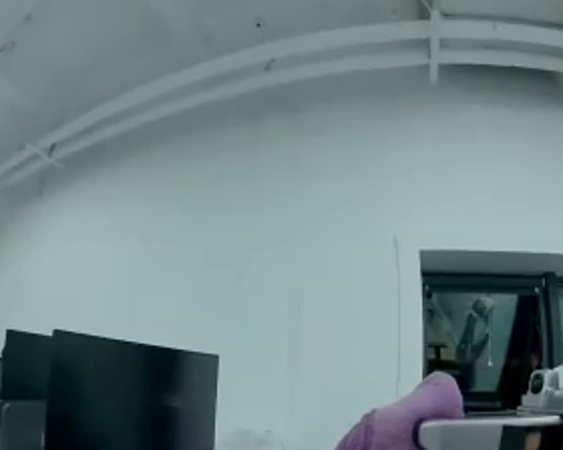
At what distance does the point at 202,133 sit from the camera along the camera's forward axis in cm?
232.1

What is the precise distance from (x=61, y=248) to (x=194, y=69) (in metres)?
1.840

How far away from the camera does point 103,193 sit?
7.854 feet

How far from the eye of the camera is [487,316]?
1.558 m

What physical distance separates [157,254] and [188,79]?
1141 millimetres

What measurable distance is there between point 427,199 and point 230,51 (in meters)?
1.822

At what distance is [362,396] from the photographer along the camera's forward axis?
1233 mm

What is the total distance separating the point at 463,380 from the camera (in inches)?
56.60

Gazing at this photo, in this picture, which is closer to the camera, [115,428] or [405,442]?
[405,442]

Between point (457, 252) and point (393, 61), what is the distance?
1129mm

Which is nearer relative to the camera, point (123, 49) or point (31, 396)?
point (31, 396)

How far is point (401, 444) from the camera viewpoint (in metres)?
0.190

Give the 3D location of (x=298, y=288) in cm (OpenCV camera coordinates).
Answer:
(9.3, 32.3, 157.0)

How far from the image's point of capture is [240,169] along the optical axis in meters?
2.044

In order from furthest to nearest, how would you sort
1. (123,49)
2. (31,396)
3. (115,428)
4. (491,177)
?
(123,49) → (491,177) → (31,396) → (115,428)

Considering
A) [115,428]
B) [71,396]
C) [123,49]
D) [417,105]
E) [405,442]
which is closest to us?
[405,442]

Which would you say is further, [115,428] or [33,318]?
[33,318]

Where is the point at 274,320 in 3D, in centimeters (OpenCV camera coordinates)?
(-2.9, 48.7, 151.9)

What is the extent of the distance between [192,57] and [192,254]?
5.394 ft

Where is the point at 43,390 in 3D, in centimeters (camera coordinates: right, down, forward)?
(-77.8, 49.9, 69.9)

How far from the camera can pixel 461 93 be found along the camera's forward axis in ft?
6.264

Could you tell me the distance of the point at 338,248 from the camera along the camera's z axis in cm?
161.1

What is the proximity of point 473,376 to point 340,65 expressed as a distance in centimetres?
189.6
